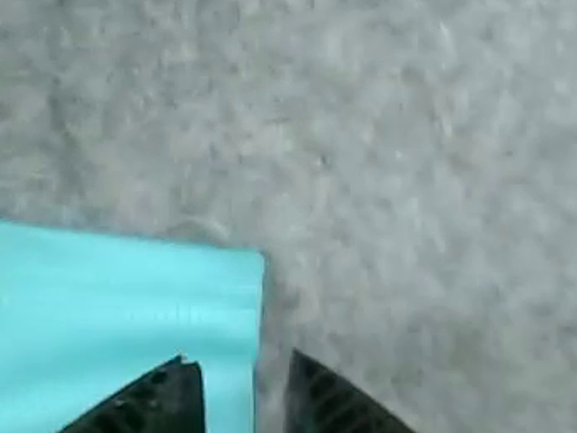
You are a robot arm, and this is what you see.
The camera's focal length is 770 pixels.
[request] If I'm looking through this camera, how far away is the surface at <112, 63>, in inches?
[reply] Around 6.5 in.
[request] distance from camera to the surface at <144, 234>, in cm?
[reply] It's about 17.6 cm away.
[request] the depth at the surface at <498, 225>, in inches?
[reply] The camera is 7.1 in from the surface at <498, 225>.
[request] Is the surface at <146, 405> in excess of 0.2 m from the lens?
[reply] No.
